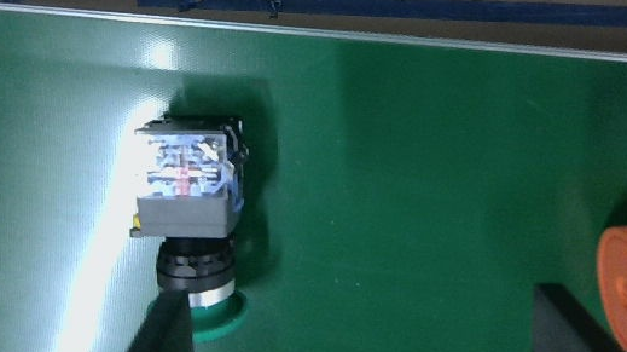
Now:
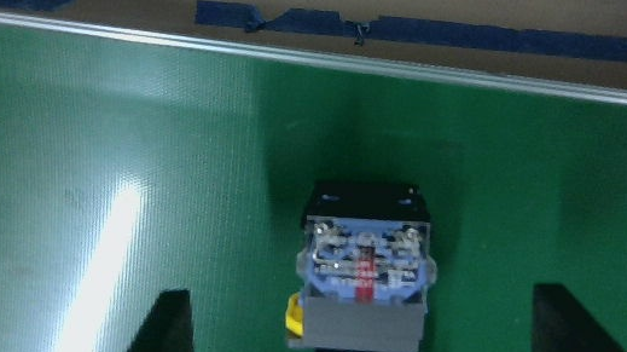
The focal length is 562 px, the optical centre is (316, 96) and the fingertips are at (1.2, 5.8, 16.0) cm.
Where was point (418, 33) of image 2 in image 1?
[321, 5]
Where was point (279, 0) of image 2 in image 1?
out of view
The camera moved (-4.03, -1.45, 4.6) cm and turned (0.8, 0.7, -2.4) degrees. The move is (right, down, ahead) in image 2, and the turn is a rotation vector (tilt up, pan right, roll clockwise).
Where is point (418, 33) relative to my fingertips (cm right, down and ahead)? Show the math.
Same point in image 1: (321, 5)
Lens distortion: small
Without the rotation = (321, 5) rotated by (-0.8, -0.7, 2.4) degrees = (318, 13)
Disparity in x = 318 − 418 = -100 px
Pixels from centre = 318 − 316 = 2 px
Depth = (focal length × move right − pixels from centre × move ahead) / disparity = (562 × (-4.03) − 2 × 4.6) / (-100) = (-2264.86 − 9.2) / (-100) = -2274.06 / (-100) = 22.7 cm
Right of the camera = (x − centre x) × depth / focal length = (418 − 316) × 22.7 / 562 = 4.1 cm
Down from the camera = (y − centre y) × depth / focal length = (33 − 96) × 22.7 / 562 = -2.5 cm
From the fingertips = (right, down, depth) − fingertips = (4.1, -2.5, 22.7) − (1.2, 5.8, 16.0) = (2.9, -8.3, 6.7) cm
If I closed now, would that point be between the fingertips? no
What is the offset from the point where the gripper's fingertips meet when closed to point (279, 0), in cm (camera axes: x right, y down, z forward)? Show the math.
Same point in image 1: out of view, so can't triangulate
Depth by eye ≈ 23.0 cm
Right of the camera = (x − centre x) × depth / focal length = (279 − 316) × 23.0 / 562 = -1.5 cm
Down from the camera = (y − centre y) × depth / focal length = (0 − 96) × 23.0 / 562 = -3.9 cm
From the fingertips = (right, down, depth) − fingertips = (-1.5, -3.9, 23.0) − (1.2, 5.8, 16.0) = (-2.7, -9.7, 7.0) cm
If I closed now, would that point be between the fingertips? no
